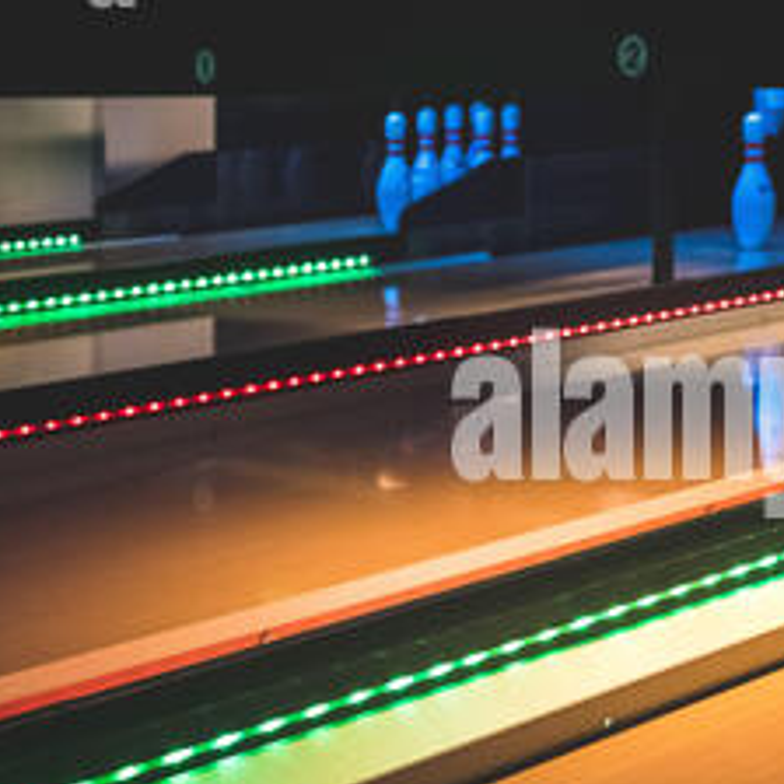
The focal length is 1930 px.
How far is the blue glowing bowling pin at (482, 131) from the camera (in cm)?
946.9
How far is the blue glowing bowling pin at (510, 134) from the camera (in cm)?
941.0
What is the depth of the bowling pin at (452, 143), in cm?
959.4
